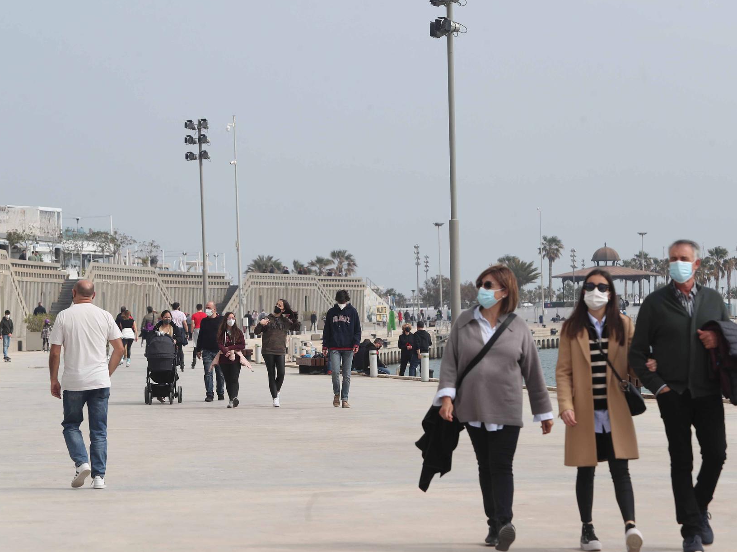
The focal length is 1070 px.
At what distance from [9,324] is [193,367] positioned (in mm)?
13925

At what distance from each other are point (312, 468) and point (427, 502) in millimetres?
2200

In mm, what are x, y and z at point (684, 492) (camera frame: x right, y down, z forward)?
(1831, 1258, 6251)

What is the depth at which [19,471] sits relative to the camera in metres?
10.0

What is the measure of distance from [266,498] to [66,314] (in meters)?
2.40

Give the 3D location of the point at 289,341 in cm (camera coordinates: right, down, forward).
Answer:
(-305, 251, 4114)

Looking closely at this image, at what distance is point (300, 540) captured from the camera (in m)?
6.67

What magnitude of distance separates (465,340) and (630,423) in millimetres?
1088

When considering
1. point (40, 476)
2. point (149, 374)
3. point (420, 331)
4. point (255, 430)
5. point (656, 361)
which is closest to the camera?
point (656, 361)

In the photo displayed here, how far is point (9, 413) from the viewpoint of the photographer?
16479 millimetres

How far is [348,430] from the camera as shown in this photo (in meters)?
13.5

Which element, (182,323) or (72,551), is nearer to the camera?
(72,551)

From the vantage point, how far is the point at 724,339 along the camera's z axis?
6186 millimetres

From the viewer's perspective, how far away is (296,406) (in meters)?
17.4

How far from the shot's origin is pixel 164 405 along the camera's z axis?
58.2 feet

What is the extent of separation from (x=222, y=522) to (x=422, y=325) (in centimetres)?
2226

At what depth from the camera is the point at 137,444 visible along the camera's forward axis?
39.7ft

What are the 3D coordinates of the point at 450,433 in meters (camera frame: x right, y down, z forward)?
(0.51, 0.99, 6.70)

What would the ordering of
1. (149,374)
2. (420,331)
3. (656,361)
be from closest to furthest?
(656,361) → (149,374) → (420,331)

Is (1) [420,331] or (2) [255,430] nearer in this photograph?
(2) [255,430]

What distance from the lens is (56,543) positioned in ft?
21.7

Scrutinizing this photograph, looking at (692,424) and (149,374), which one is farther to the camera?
(149,374)

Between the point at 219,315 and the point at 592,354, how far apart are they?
42.1 ft
